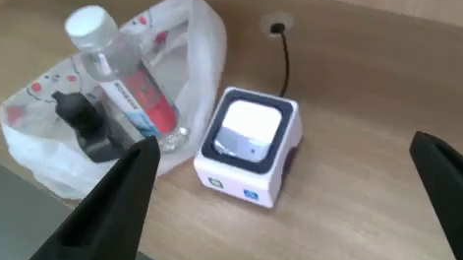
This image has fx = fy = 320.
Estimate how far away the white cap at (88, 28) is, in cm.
27.7
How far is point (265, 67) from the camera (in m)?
0.49
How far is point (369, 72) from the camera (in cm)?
46.9
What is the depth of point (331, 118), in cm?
43.5
